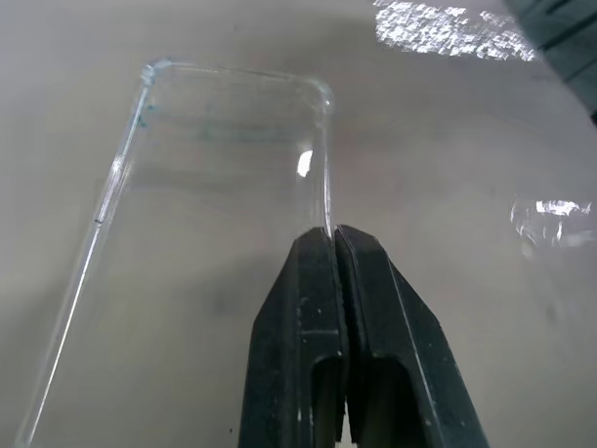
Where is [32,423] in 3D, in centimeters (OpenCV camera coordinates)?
(-6.4, 4.8, 9.1)

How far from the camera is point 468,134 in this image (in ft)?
0.563

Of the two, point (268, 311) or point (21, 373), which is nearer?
point (268, 311)

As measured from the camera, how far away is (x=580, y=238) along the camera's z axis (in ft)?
0.489

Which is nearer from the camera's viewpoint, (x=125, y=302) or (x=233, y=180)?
(x=125, y=302)

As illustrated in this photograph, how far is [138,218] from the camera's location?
0.124 meters

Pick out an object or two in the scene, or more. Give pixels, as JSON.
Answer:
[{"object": "clear plastic phone case", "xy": [208, 233]}]

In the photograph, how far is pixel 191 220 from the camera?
12.6cm

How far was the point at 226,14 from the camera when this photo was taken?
187 mm

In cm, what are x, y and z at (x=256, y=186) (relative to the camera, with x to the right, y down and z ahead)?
(-1.5, -1.3, 13.6)

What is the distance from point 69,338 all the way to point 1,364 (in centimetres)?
1.6

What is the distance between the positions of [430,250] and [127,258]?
10.0 cm

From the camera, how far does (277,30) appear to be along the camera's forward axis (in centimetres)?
18.5

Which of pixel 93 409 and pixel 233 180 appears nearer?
pixel 93 409

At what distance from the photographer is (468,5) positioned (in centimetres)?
23.1

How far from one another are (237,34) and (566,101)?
17.0 cm

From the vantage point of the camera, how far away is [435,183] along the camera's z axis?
15.2 centimetres

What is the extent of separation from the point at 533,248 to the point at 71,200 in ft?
0.534
